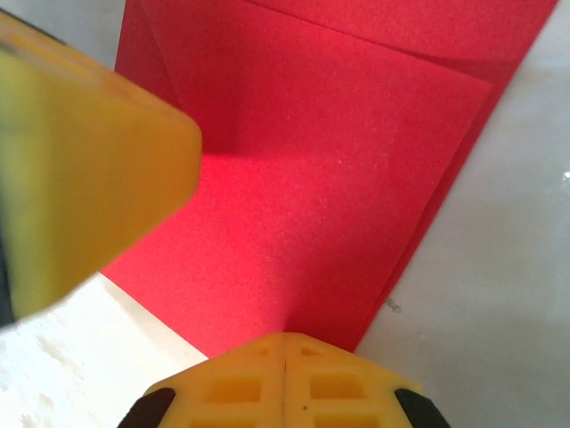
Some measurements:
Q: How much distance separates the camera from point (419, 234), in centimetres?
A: roughly 7.4cm
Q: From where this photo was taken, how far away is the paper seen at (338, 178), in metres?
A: roughly 0.078m
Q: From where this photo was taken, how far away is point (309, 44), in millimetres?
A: roughly 75mm
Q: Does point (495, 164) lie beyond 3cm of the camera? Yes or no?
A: yes
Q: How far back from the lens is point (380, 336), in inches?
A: roughly 3.2in
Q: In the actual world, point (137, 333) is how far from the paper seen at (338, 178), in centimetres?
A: roughly 8.9cm
